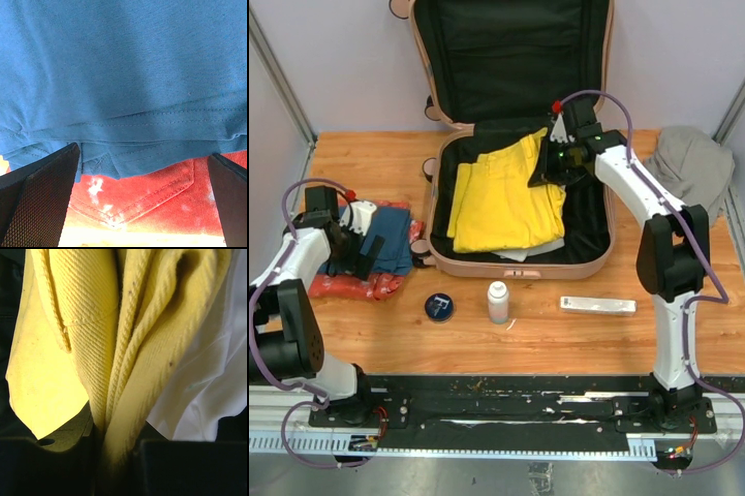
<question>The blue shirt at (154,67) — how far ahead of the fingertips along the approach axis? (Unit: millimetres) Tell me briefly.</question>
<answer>18 mm in the pointing direction.</answer>
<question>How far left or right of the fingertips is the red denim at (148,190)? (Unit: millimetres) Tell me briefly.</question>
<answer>Best guess: 4 mm to the right.</answer>
